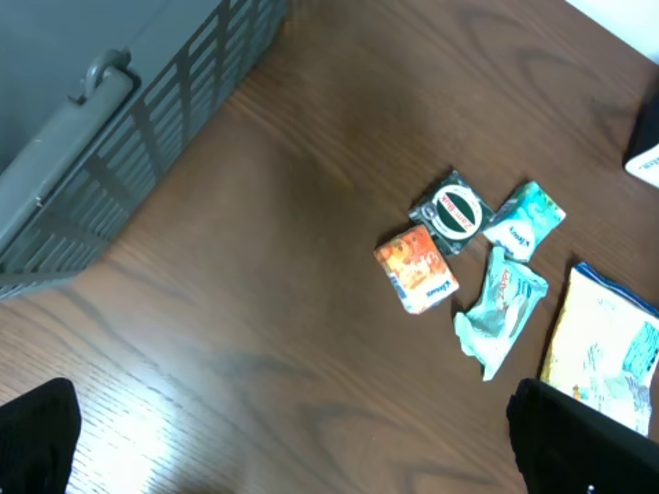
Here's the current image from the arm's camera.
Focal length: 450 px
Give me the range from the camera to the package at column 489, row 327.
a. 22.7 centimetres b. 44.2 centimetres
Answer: b. 44.2 centimetres
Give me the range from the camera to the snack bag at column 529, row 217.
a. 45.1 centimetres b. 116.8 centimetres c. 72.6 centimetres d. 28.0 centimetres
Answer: a. 45.1 centimetres
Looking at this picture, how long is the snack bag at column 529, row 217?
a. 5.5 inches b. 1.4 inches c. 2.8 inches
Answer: c. 2.8 inches
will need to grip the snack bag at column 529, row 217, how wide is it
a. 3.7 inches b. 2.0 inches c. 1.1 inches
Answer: b. 2.0 inches
